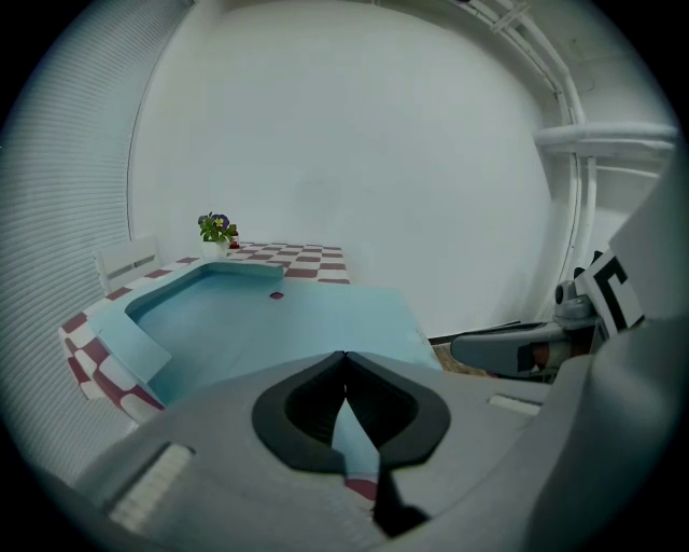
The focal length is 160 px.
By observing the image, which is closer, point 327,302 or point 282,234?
point 327,302

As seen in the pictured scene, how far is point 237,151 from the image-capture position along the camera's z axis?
605 mm

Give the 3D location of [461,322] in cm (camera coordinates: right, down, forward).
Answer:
(97.5, 39.5, 115.9)

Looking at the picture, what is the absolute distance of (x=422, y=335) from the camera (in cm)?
22.6

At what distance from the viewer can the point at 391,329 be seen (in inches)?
9.38

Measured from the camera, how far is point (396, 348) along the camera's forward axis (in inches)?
7.89

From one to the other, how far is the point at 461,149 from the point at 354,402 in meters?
1.240

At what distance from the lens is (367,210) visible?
790mm

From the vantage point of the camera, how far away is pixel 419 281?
968mm

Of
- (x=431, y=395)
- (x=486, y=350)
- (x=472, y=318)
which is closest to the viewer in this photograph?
(x=431, y=395)

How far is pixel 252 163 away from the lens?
2.103 feet

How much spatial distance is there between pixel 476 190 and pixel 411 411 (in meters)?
1.246

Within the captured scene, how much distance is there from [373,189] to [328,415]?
0.864 metres

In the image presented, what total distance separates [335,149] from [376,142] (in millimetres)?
208

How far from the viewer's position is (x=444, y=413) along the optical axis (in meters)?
0.041

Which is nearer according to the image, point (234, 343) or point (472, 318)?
point (234, 343)

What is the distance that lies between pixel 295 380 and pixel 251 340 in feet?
0.534

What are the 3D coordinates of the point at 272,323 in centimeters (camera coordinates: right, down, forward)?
(-10.5, 7.2, 22.4)

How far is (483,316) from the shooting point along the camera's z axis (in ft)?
3.875

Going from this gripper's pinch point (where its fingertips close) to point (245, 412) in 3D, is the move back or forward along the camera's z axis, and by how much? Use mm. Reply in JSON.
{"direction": "back", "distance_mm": 68}

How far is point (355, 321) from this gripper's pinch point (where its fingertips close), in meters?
0.142

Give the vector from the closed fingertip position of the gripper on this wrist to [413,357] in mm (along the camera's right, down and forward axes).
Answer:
(81, 52, 77)

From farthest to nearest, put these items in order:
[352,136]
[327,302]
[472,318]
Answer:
1. [472,318]
2. [352,136]
3. [327,302]

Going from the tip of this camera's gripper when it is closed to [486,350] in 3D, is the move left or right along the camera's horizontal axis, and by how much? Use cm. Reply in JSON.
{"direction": "right", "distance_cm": 11.1}

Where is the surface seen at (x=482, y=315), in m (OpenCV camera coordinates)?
(1.235, 0.355, 1.174)

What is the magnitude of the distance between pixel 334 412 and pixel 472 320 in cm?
158.7
